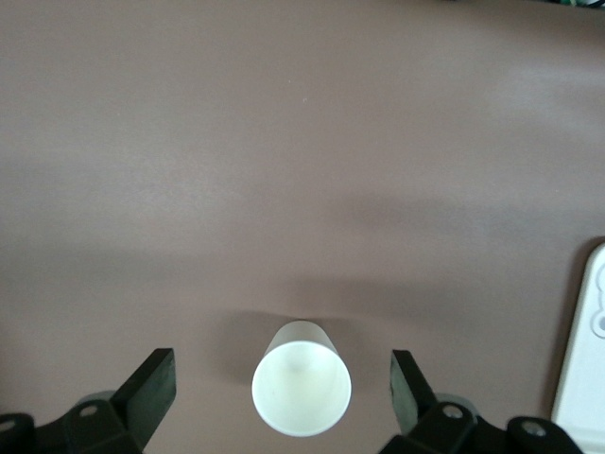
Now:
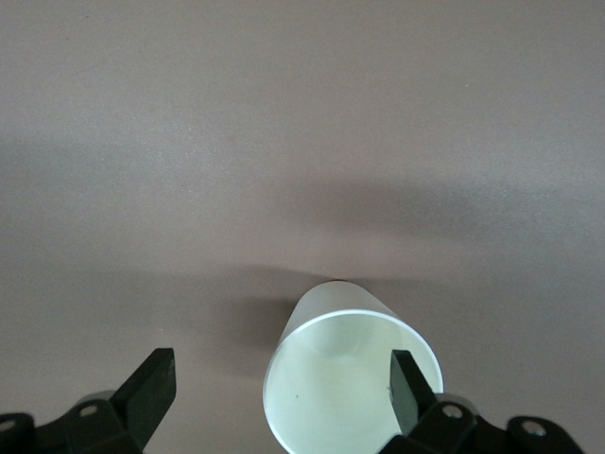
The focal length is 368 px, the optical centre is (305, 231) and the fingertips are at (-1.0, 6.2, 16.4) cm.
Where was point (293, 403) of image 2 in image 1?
[271, 397]
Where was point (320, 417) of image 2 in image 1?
[288, 406]
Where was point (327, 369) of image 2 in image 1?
[294, 379]
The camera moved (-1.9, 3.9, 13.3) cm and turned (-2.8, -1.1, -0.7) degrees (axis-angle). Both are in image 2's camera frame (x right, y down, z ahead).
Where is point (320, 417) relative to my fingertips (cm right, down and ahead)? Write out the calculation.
Same point in image 1: (288, 406)
Lens distortion: small
With the camera's turn undone = (288, 406) rotated by (2.8, 1.1, 0.7) degrees = (293, 384)
Shift in y = 384 - 417 = -33 px
Pixels from centre = 384 - 231 = 153 px
Depth = (focal length · move down - pixels from centre · move ahead) / shift = (368 · 3.9 - 153 · 13.3) / (-33) = (1435.2 - 2034.9) / (-33) = -599.7 / (-33) = 18.2 cm
Right of the camera ≈ 0.8 cm
Down from the camera ≈ 9.4 cm
Offset = (right, down, depth) - fingertips = (0.8, 9.4, 18.2) - (-1.0, 6.2, 16.4) = (1.8, 3.2, 1.8) cm
If I closed now, would that point be between the fingertips? no
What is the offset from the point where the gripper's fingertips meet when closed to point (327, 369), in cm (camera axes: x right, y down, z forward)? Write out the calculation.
Same point in image 1: (294, 379)
Lens distortion: small
With the camera's turn undone = (294, 379) rotated by (2.8, 1.1, 0.7) degrees = (300, 358)
Shift in x = 300 - 327 = -27 px
Pixels from centre = 300 - 305 = -5 px
Depth = (focal length · move right - pixels from centre · move ahead) / shift = (368 · (-1.9) - (-5) · 13.3) / (-27) = (-699.2 - (-66.5)) / (-27) = -632.7 / (-27) = 23.4 cm
Right of the camera = (x - centre x) · depth / focal length = (327 - 305) · 23.4 / 368 = 1.4 cm
Down from the camera = (y - centre y) · depth / focal length = (369 - 231) · 23.4 / 368 = 8.8 cm
Offset = (right, down, depth) - fingertips = (1.4, 8.8, 23.4) - (-1.0, 6.2, 16.4) = (2.4, 2.6, 7.0) cm
If I closed now, would that point be between the fingertips? no
